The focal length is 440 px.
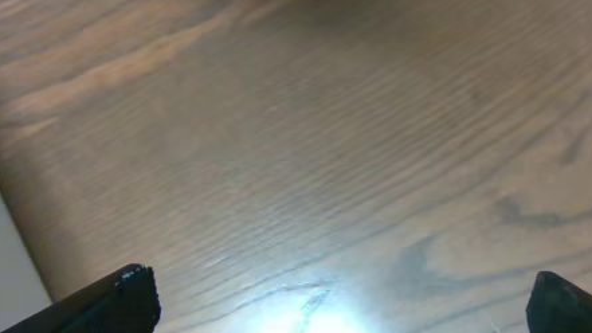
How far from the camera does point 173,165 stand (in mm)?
297

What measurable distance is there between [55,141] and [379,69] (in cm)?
22.1

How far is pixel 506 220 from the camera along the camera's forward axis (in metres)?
0.275

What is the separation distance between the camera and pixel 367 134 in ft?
0.927

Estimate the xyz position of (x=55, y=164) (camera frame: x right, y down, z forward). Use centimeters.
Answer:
(-15.9, -0.2, 30.6)

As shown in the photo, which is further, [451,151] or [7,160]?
[7,160]

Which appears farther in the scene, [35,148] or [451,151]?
[35,148]

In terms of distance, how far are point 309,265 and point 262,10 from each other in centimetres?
17.1

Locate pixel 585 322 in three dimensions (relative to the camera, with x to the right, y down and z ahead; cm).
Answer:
(4.9, 2.7, 7.0)

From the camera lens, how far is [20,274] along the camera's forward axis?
0.970 ft

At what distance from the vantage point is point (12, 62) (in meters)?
0.306

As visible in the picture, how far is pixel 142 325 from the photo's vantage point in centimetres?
9.6

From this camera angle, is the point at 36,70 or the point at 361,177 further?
the point at 36,70

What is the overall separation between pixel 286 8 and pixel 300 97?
5.9cm

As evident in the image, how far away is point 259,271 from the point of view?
0.967 feet

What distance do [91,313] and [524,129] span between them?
27.1 centimetres

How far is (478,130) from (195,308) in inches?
8.68

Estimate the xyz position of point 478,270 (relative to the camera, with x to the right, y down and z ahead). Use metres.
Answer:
(0.120, 0.068, 0.279)

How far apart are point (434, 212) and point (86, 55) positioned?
9.98 inches

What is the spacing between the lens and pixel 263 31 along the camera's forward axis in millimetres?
287

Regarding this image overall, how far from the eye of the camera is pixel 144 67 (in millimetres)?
297
